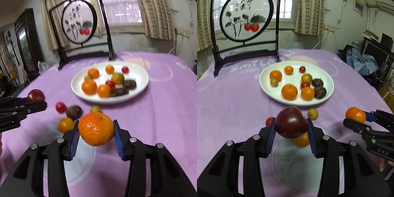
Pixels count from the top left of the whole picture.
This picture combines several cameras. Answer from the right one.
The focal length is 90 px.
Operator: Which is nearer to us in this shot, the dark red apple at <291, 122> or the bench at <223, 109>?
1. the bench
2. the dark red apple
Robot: 2. the dark red apple
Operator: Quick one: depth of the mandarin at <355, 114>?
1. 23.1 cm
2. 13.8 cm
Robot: 2. 13.8 cm
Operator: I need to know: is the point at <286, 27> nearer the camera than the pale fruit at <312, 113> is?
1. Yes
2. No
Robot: 2. No
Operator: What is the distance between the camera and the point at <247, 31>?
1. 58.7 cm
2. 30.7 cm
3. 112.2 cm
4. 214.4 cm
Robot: 2. 30.7 cm
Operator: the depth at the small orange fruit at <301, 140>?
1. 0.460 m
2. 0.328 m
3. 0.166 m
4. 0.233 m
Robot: 3. 0.166 m
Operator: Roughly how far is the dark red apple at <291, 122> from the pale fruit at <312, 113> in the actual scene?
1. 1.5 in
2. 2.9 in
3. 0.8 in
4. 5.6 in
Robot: 4. 5.6 in
